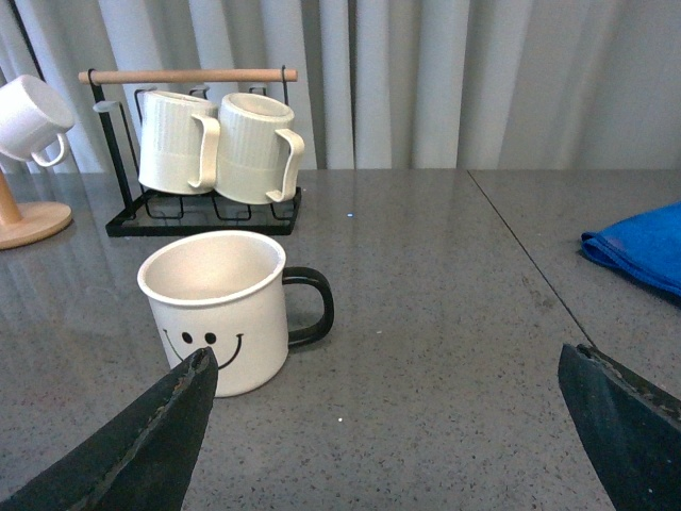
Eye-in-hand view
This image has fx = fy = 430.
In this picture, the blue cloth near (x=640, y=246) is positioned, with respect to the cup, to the right.
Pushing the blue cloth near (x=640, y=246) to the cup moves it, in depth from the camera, closer
